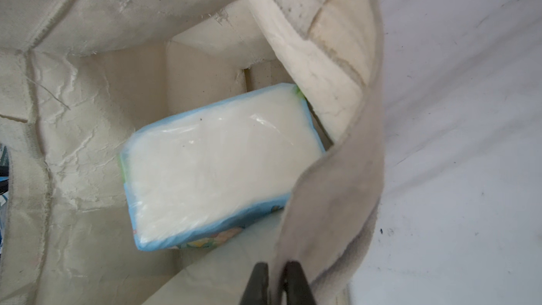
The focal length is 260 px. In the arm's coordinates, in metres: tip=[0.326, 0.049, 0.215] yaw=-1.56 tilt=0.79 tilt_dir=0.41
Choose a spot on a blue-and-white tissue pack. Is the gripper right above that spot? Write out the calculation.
Blue-and-white tissue pack: pixel (213, 165)
Going straight down, the gripper lands at: (277, 278)
Error right in the picture ≈ -0.056 m
Error up in the picture ≈ 0.046 m
Picture right, in the arm's axes = (cos(yaw), sin(yaw)) = (cos(-1.56), sin(-1.56)) = (0.011, -1.000)
Picture up, in the arm's axes = (-sin(yaw), cos(yaw)) = (1.000, 0.011)
Move = error right × picture right + error up × picture up = -0.056 × (0.011, -1.000) + 0.046 × (1.000, 0.011) = (0.045, 0.057) m
Target = tip + move = (0.326, 0.049) + (0.045, 0.057) = (0.371, 0.106) m
Distance to move = √(0.045² + 0.057²) = 0.073 m
Lined up (within 0.02 m)? 0.073 ≥ 0.02, so no
